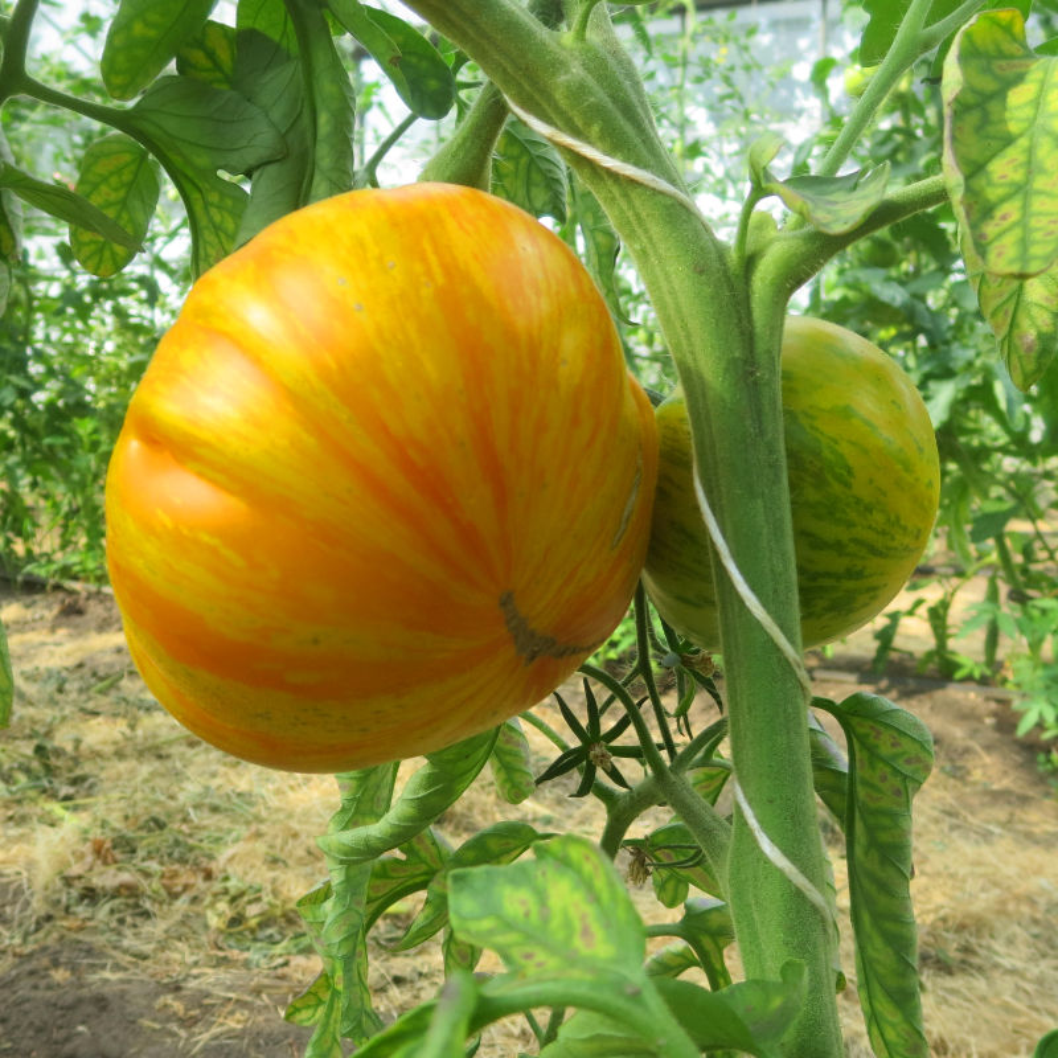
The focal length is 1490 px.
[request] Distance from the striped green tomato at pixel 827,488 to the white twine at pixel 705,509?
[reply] 4.3 centimetres
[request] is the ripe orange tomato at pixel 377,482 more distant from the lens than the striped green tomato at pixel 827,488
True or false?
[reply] false
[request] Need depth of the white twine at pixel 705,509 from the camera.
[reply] 25.8 centimetres
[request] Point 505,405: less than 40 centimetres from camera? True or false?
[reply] true
